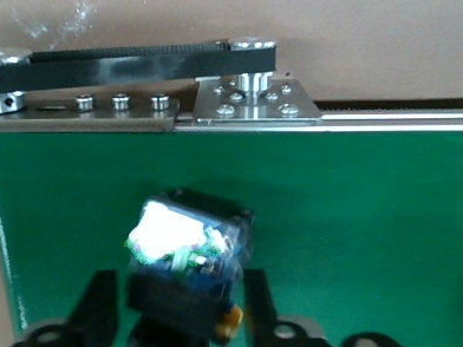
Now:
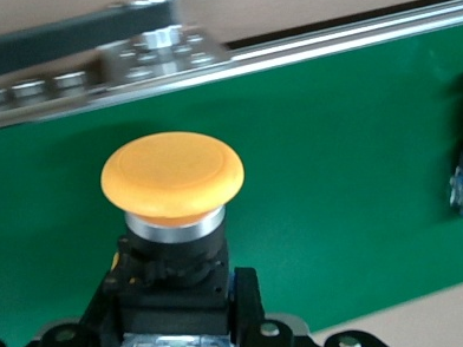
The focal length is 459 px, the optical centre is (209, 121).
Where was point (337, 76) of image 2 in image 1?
[425, 158]
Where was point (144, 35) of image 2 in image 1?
[239, 76]
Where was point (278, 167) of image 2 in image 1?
[341, 236]
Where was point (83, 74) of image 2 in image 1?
[173, 101]
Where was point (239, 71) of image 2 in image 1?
[321, 129]
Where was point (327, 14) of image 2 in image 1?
[430, 93]
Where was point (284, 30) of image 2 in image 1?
[380, 99]
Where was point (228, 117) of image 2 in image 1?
[300, 173]
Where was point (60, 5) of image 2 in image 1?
[168, 32]
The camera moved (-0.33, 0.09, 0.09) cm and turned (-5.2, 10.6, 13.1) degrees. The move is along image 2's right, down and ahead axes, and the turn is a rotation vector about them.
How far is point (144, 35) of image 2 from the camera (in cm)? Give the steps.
In image 1: (239, 76)
Lens distortion: small
With the camera's turn undone = (239, 76) rotated by (5.2, -10.6, -13.1) degrees = (138, 37)
Disparity in x = 138 - 144 = -6 px, too small to triangulate
Depth ≈ 19.4 cm
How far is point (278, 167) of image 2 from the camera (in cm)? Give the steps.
In image 1: (341, 236)
Lens distortion: small
With the camera's turn undone = (341, 236) rotated by (5.2, -10.6, -13.1) degrees = (269, 168)
Disparity in x = 269 - 278 = -9 px, too small to triangulate
Depth ≈ 19.3 cm
